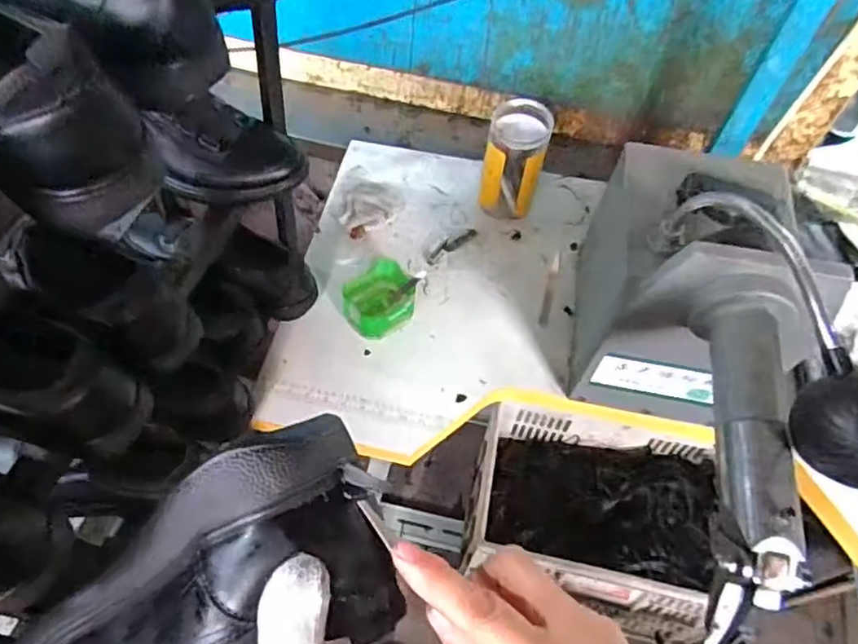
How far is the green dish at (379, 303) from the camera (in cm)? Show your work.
Edge pixels: (353, 329), (416, 279)
Actual size: about 11.2 cm
Size in pixels = sqrt((416 - 353)^2 + (329 - 279)^2) = 80 px
Focal length: about 610 px
Depth = focal length * actual size / size in pixels = 610 * 11.2 / 80 = 85.4 cm
